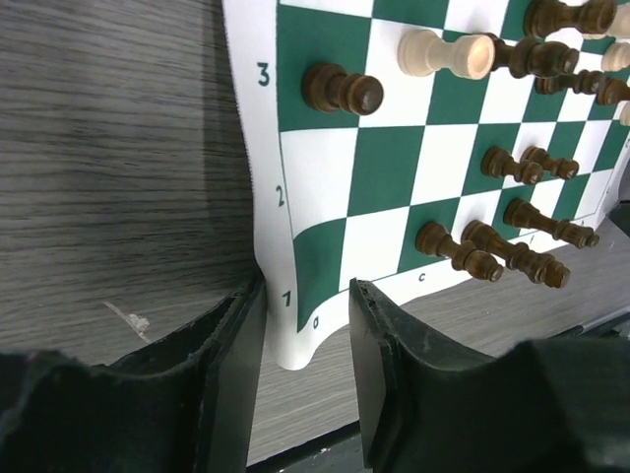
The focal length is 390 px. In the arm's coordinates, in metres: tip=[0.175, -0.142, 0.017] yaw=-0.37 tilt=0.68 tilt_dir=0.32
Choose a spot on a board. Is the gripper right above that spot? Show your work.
Board: at (348, 186)
Spot straight below the gripper: (300, 279)
Error right in the picture ≈ 0.026 m
Error up in the picture ≈ 0.034 m
Picture right, in the arm's axes = (cos(yaw), sin(yaw)) = (cos(-0.37), sin(-0.37)) = (0.932, -0.362)
Picture up, in the arm's axes = (-sin(yaw), cos(yaw)) = (0.362, 0.932)
Move = error right * picture right + error up * picture up = 0.026 * (0.932, -0.362) + 0.034 * (0.362, 0.932) = (0.037, 0.022) m
Goal = tip + move = (0.175, -0.142) + (0.037, 0.022) = (0.212, -0.120) m
Distance to move = sqrt(0.037^2 + 0.022^2) = 0.043 m
Lined up (within 0.02 m)? 0.043 >= 0.02, so no
